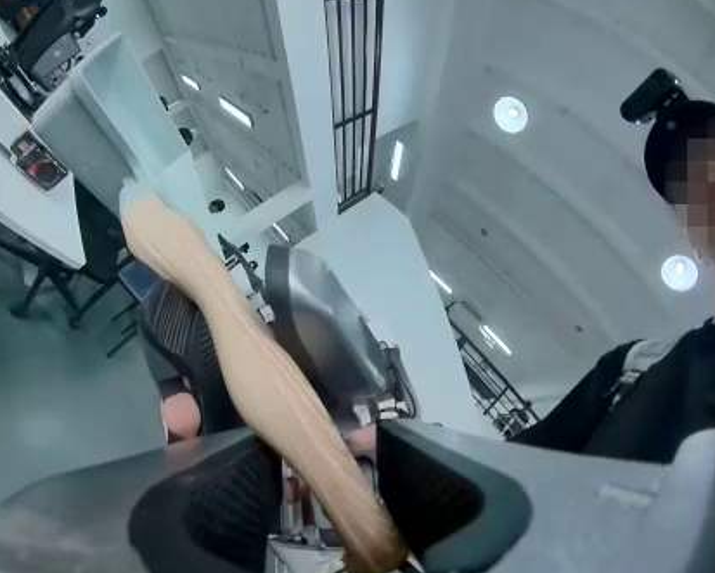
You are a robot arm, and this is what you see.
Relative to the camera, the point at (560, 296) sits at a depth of 458.1 centimeters.
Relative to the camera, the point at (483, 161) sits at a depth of 416.9 centimeters.
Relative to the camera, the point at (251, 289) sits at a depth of 261.1 centimeters.
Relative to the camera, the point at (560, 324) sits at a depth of 492.4 centimeters.
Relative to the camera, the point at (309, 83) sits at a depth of 208.8 centimeters.
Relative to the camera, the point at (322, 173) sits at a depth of 318.9 centimeters.
